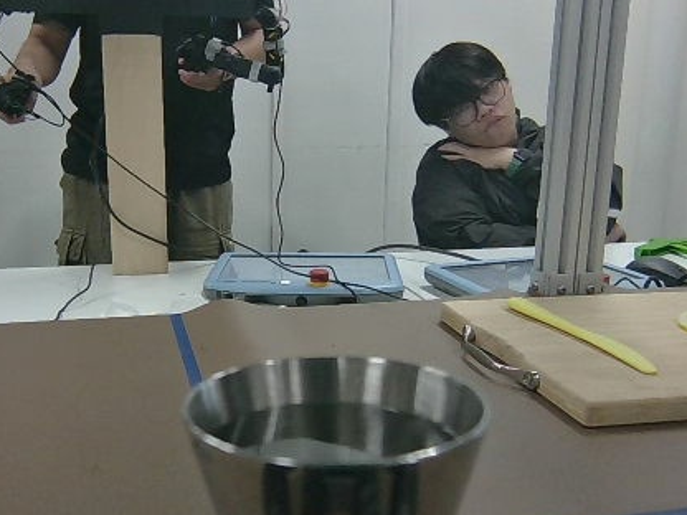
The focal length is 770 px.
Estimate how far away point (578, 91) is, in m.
0.725
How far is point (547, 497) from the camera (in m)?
0.399
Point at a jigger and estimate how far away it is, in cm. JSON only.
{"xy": [309, 504], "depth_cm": 19.1}
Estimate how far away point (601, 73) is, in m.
0.726
